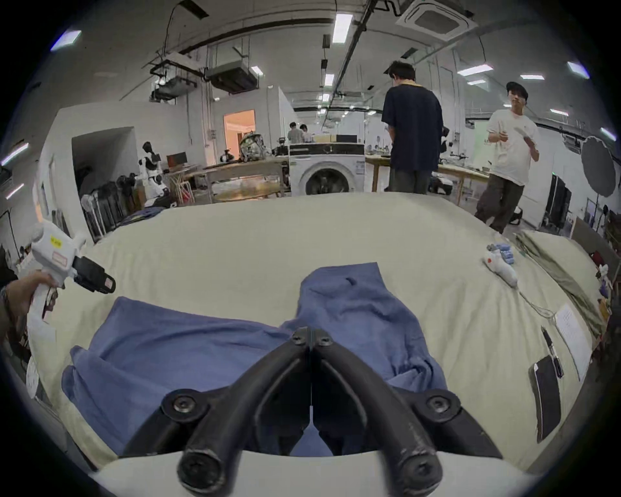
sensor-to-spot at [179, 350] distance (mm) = 216
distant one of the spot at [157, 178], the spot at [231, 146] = spot at [231, 146]
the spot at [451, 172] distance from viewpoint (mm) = 1262
